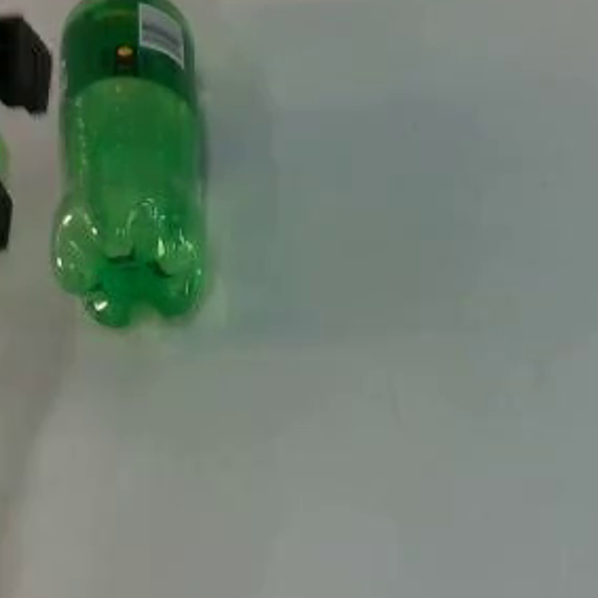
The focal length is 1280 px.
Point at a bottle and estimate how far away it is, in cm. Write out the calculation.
Position in the image: (132, 212)
Endpoints: (62, 132), (201, 132)
Apparent size = 201 - 62 = 139 px
Real size: about 6.0 cm
Depth = focal length * real size / apparent size = 1280 * 6.0 / 139 = 55.3 cm
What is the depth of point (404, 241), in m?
0.575
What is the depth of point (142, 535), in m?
0.478
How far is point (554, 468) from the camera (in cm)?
49.2
